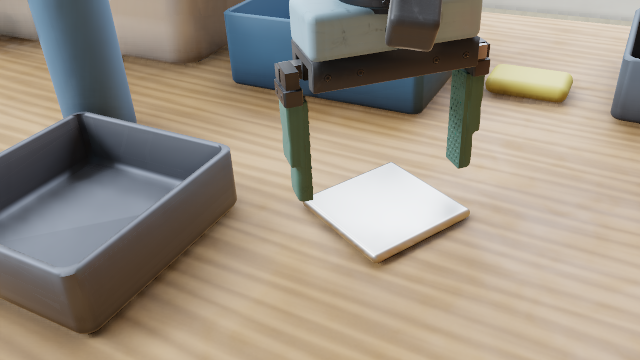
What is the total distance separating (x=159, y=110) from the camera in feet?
2.031

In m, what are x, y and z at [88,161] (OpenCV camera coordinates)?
(-0.200, -0.016, 0.522)

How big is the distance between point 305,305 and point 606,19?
120.35 inches

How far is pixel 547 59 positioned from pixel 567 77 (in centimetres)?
9.3

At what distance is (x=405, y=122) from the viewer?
0.571 m

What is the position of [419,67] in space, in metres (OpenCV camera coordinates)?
(0.062, -0.070, 0.377)

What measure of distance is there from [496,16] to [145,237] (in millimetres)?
620

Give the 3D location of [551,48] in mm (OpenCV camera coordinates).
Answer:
(273, -155, 713)

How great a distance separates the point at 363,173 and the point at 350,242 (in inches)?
3.31

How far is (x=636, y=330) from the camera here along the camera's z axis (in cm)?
34.3

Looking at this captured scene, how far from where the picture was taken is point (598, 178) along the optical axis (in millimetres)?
475

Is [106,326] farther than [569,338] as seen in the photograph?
Yes

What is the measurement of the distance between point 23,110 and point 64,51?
0.531ft

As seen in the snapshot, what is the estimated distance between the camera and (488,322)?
35.3cm

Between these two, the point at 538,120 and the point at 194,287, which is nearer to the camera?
the point at 194,287

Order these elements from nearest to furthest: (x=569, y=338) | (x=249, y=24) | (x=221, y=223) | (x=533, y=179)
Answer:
(x=569, y=338), (x=221, y=223), (x=533, y=179), (x=249, y=24)

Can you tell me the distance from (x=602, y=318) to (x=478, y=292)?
7.1cm

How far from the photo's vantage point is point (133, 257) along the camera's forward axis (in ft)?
1.221

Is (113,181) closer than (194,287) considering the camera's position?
No

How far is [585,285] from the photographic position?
0.375 meters

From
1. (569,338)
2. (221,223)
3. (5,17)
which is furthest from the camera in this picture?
(5,17)

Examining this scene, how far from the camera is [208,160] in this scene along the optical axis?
45.8cm

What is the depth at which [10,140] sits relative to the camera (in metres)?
0.578
